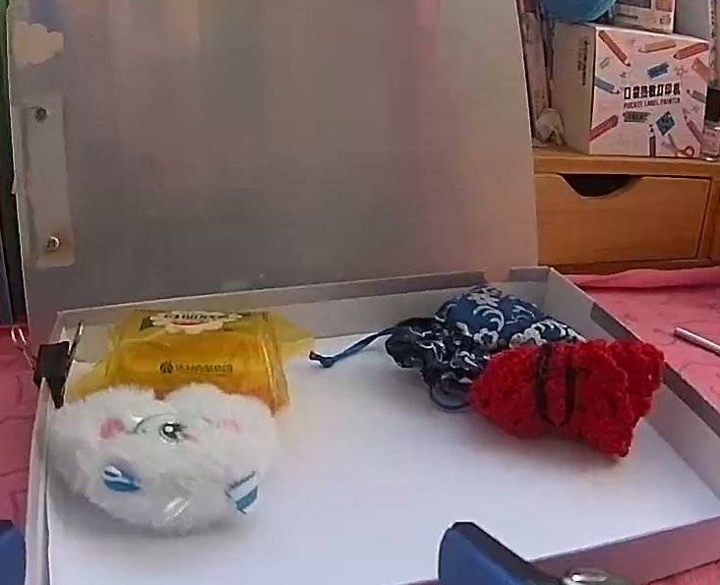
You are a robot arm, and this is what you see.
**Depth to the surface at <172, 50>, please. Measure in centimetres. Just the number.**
40.2

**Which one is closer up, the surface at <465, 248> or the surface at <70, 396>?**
surface at <70, 396>

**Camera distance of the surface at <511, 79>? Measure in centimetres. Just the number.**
45.6

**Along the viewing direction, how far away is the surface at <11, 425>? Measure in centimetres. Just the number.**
33.2

